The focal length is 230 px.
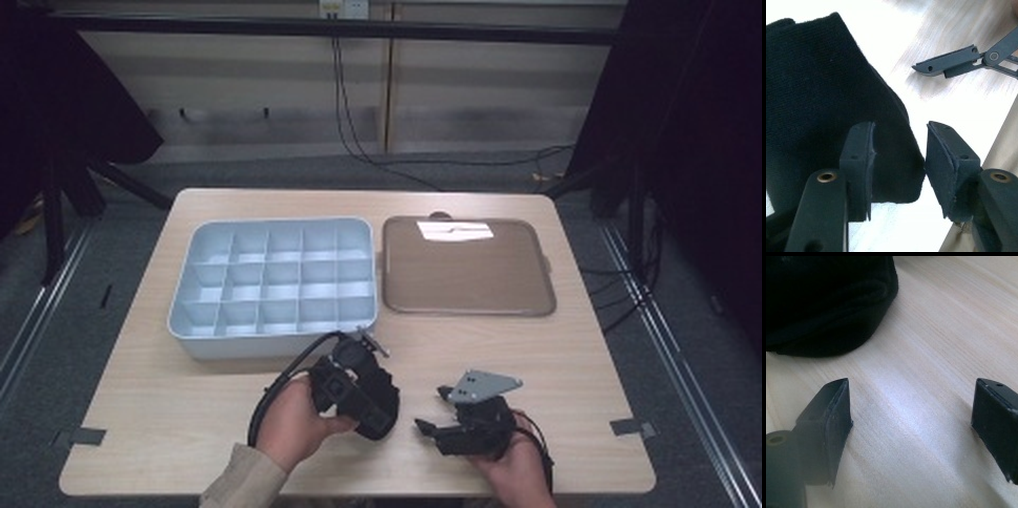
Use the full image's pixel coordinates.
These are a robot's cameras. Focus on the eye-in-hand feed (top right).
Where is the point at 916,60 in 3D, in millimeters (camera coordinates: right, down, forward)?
(18, -48, 166)

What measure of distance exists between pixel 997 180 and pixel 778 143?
7.5 cm

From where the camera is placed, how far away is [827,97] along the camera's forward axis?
8.4 cm

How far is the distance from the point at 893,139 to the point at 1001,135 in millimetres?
245

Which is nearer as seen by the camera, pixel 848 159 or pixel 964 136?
pixel 848 159

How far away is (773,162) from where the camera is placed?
8.4cm

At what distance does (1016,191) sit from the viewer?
0.06 meters

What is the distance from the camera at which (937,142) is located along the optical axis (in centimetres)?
8.5

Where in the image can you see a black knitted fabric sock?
[813, 100]

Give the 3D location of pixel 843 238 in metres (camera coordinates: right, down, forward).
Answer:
(-0.011, 0.025, 0.050)

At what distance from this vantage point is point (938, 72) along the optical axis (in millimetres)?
152

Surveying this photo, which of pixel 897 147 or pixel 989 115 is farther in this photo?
pixel 989 115

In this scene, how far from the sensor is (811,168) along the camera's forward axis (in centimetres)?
8.8

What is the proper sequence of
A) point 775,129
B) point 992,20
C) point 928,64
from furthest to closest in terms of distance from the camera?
point 992,20, point 928,64, point 775,129

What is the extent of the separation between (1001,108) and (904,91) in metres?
0.09

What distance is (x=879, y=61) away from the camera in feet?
0.50

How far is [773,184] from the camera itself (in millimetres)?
87
